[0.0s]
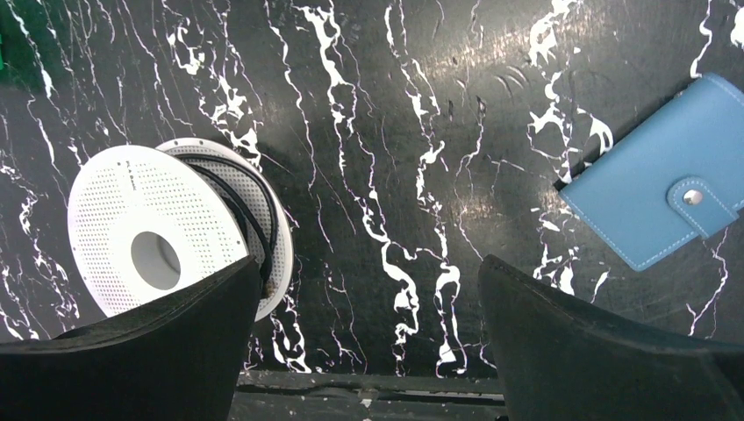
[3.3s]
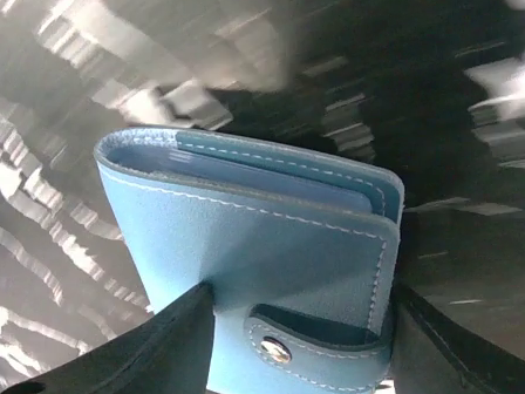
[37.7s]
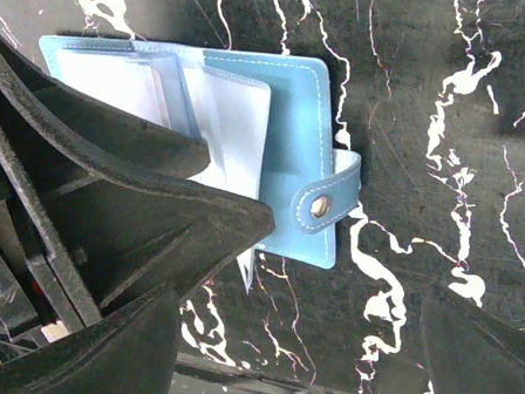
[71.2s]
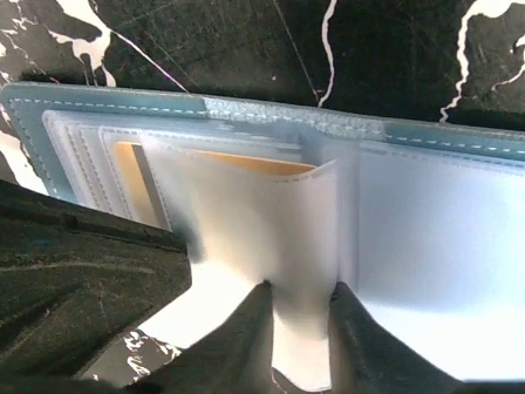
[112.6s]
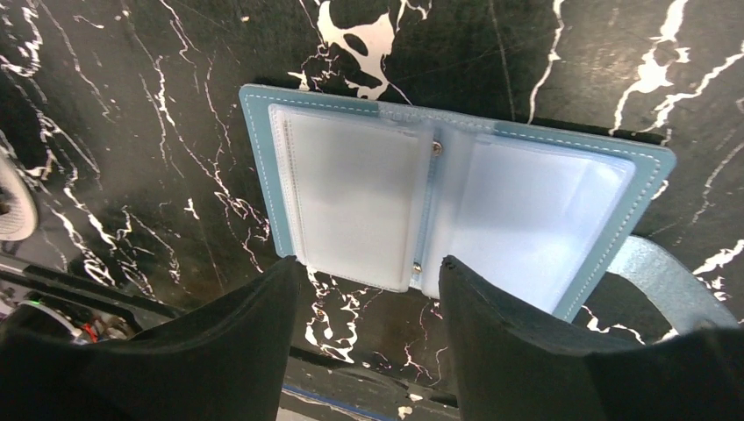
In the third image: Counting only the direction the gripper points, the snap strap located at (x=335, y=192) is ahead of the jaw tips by 68 mm.
